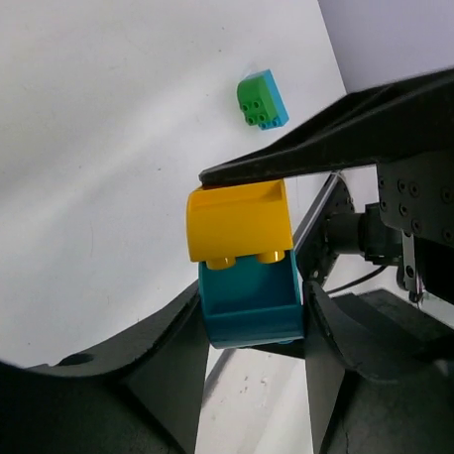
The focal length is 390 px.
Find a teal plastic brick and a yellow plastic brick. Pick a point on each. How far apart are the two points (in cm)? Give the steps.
Teal plastic brick: at (261, 103), depth ≈ 43.5 cm
Yellow plastic brick: at (241, 220), depth ≈ 12.8 cm
Difference in the image plane ≈ 14.7 cm
Depth difference = 43.5 - 12.8 = 30.7 cm
Distance = √(difference in the image plane² + depth difference²) = √(14.7² + 30.7²) = 34.0 cm
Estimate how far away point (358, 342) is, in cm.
8.6
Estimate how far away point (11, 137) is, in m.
0.255
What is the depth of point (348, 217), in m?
0.571
